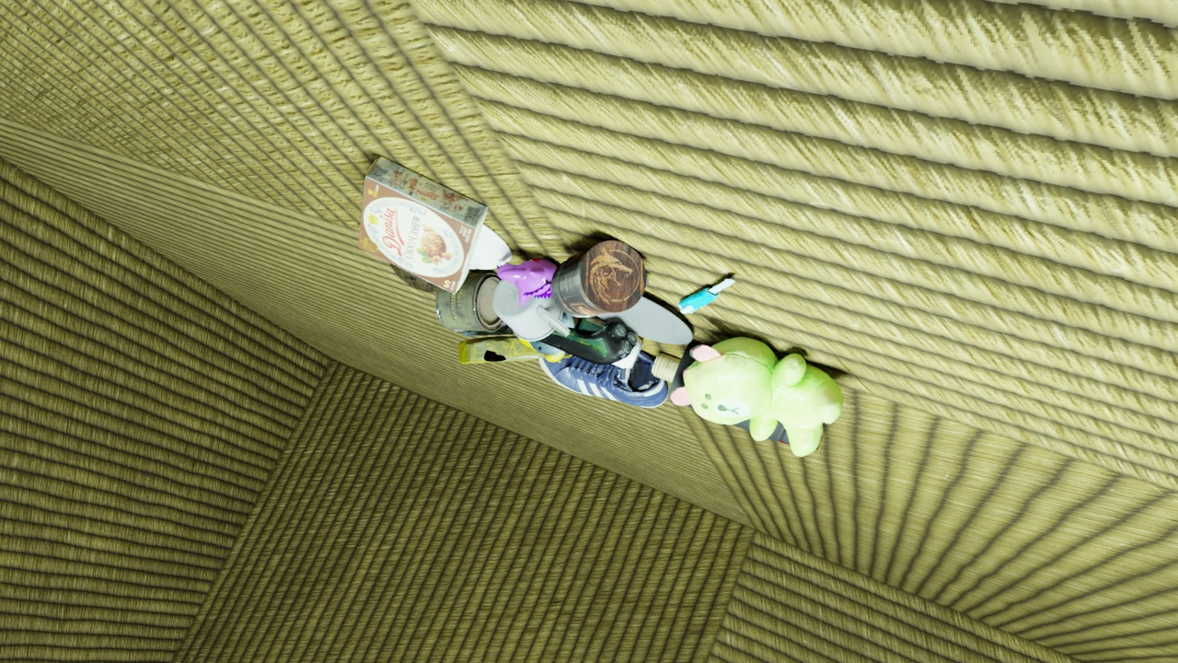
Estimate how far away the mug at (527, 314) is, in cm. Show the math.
Edge pixels: (492, 301), (569, 331)
Real size across the line of sight ≈ 11.7 cm
Size in pixels = √((569 - 492)² + (331 - 301)²) = 83 px
Focal length ≈ 840 px
Depth = focal length × real size / size in pixels = 840 × 11.7 / 83 = 118.4 cm
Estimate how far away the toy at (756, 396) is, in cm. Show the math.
Edge pixels: (690, 351), (841, 412)
Real size across the line of sight ≈ 20.5 cm
Size in pixels = √((841 - 690)² + (412 - 351)²) = 163 px
Depth = focal length × real size / size in pixels = 840 × 20.5 / 163 = 105.6 cm
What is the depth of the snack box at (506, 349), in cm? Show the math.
Edge pixels: (459, 361), (543, 355)
Real size across the line of sight ≈ 13.9 cm
Size in pixels = √((543 - 459)² + (361 - 355)²) = 84 px
Depth = focal length × real size / size in pixels = 840 × 13.9 / 84 = 139.0 cm
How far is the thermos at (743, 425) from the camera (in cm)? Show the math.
Edge pixels: (668, 386), (787, 437)
Real size across the line of sight ≈ 17.8 cm
Size in pixels = √((787 - 668)² + (437 - 386)²) = 129 px
Depth = focal length × real size / size in pixels = 840 × 17.8 / 129 = 115.9 cm
